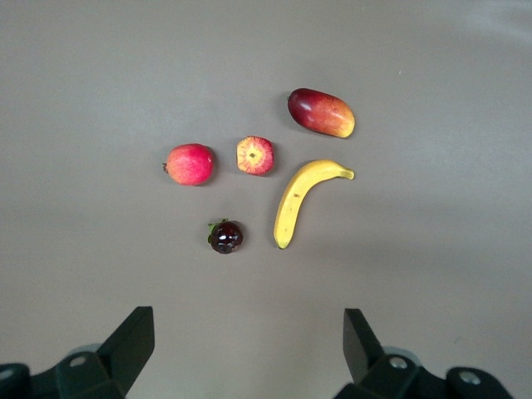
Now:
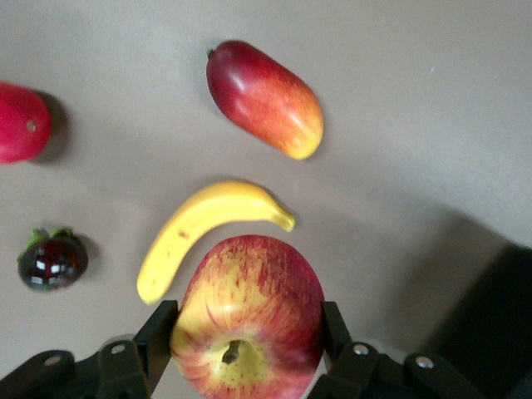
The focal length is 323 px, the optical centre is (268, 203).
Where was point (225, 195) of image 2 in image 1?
[313, 168]
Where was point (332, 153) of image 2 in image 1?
[362, 131]
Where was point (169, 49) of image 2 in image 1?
[262, 104]
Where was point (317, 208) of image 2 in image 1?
[363, 164]
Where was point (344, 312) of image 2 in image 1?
[400, 224]
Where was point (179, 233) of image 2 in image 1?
[294, 195]
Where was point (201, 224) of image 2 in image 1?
[304, 187]
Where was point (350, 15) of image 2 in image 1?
[348, 60]
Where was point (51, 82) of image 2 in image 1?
[206, 140]
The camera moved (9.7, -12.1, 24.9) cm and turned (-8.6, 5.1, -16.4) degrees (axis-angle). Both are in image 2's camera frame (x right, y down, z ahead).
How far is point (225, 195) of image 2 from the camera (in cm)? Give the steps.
In image 1: (313, 168)
Lens distortion: small
Corrected for the turn = (313, 168) rotated by (8.6, -5.1, 16.4) degrees = (300, 129)
Disparity in x = 300 - 225 = 75 px
Pixels from centre = 300 - 268 = 32 px
Depth = (focal length × move right - pixels from centre × move ahead) / disparity = (323 × 9.7 - 32 × 24.9) / 75 = (3133.1 - 796.8) / 75 = 2336.3 / 75 = 31.2 cm
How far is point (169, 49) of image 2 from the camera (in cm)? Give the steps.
In image 1: (262, 104)
Lens distortion: small
Corrected for the turn = (262, 104) rotated by (8.6, -5.1, 16.4) degrees = (269, 47)
Disparity in x = 269 - 169 = 100 px
Pixels from centre = 269 - 268 = 1 px
Depth = (focal length × move right - pixels from centre × move ahead) / disparity = (323 × 9.7 - 1 × 24.9) / 100 = (3133.1 - 24.9) / 100 = 3108.2 / 100 = 31.1 cm
